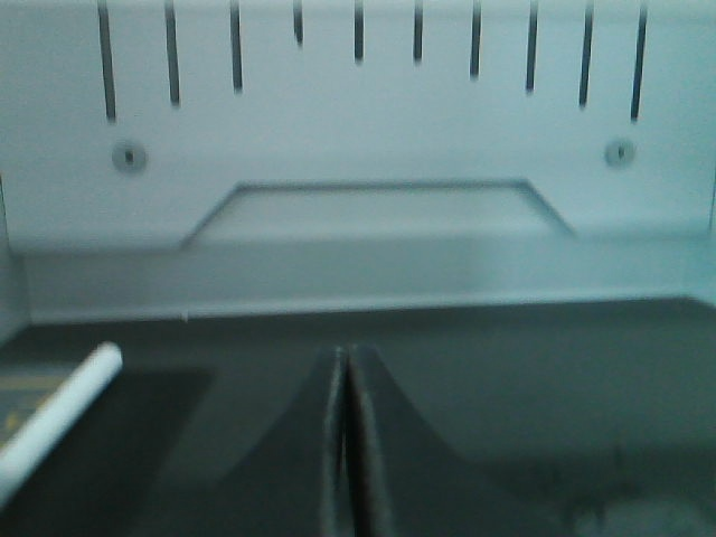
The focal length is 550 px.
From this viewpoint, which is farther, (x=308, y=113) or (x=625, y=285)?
(x=625, y=285)

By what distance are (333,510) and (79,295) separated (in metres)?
1.036

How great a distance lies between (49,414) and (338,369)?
0.584 meters

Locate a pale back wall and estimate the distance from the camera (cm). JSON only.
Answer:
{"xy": [358, 134], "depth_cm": 95.9}

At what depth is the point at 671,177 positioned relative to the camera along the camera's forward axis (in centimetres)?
104.4

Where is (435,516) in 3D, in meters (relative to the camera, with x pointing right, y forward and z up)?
(0.010, 0.061, -0.030)

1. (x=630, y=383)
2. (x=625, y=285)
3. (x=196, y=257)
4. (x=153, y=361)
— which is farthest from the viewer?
(x=625, y=285)

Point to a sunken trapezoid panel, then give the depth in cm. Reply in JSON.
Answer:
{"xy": [380, 213], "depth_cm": 100.9}

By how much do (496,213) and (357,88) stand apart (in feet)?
1.131

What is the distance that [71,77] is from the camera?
888 mm

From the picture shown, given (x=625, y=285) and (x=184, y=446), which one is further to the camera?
(x=625, y=285)

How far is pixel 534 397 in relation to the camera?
2.247 feet

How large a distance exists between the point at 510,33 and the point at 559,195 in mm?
303

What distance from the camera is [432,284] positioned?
1057mm

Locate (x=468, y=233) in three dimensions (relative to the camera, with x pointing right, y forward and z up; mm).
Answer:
(228, 1038, 18)

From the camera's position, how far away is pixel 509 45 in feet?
3.143

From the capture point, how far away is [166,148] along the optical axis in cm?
92.8

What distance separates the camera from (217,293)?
101.3 cm

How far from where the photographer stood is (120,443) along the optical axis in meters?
0.587
